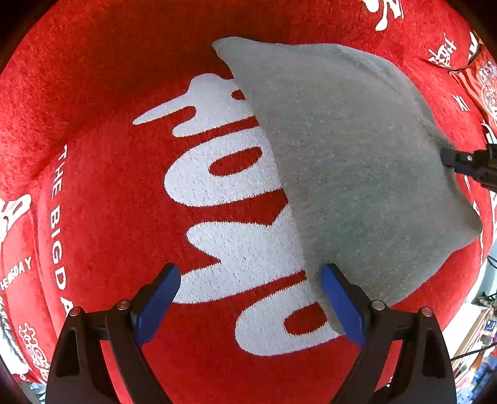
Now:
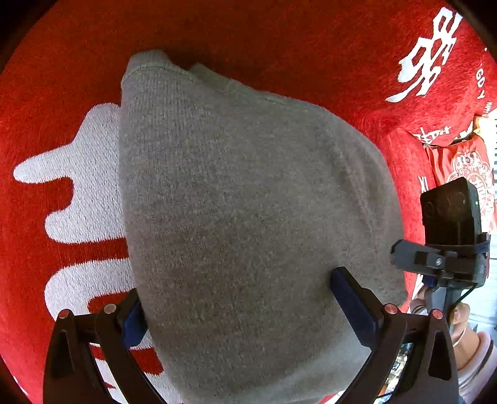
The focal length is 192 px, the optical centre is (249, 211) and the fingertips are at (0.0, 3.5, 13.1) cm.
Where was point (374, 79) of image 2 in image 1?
[354, 17]
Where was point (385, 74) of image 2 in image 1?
[357, 10]
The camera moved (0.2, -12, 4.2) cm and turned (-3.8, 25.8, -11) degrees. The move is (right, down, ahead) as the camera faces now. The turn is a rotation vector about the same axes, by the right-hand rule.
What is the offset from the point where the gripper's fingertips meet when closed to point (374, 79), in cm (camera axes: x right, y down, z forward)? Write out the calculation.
Match in image 1: (354, 17)
Lens distortion: too large to triangulate
Depth by eye ≈ 12.9 cm
Right of the camera ≈ 12.7 cm
Down from the camera ≈ -13.5 cm
Offset = (right, down, depth) − fingertips = (12.7, -13.5, 12.9) − (0.0, 3.5, 13.1) = (12.7, -17.0, -0.2) cm
Is that point where the fingertips would close? no
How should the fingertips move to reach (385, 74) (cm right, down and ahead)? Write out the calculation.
Match in image 1: (357, 10)
Lens distortion: too large to triangulate
Depth by eye ≈ 11.5 cm
Right of the camera ≈ 13.3 cm
Down from the camera ≈ -13.5 cm
Offset = (right, down, depth) − fingertips = (13.3, -13.5, 11.5) − (0.0, 3.5, 13.1) = (13.3, -17.0, -1.6) cm
Is that point where the fingertips would close? no
